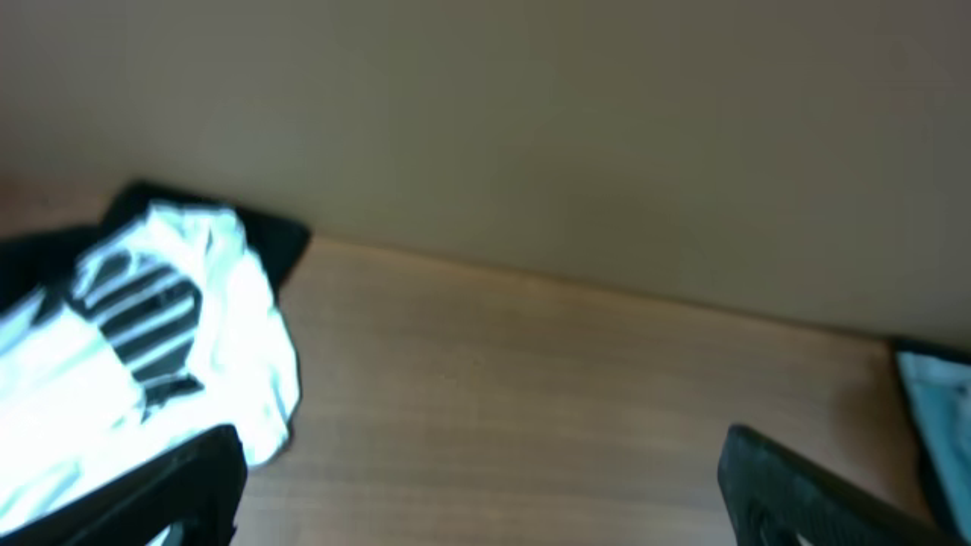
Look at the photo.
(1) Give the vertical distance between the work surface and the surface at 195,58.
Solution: Approximately 21.6 cm
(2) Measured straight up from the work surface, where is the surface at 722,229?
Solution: Approximately 14.6 cm
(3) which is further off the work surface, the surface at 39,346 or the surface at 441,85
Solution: The surface at 441,85
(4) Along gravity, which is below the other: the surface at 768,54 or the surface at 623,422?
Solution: The surface at 623,422
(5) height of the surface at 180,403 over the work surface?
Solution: Approximately 1.5 cm
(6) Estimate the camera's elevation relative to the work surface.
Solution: Approximately 46.7 cm
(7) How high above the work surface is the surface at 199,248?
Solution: Approximately 2.8 cm
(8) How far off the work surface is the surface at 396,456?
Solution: Approximately 0.0 cm
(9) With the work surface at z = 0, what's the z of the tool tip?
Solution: Approximately 37.1 cm
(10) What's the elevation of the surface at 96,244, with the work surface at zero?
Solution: Approximately 1.8 cm
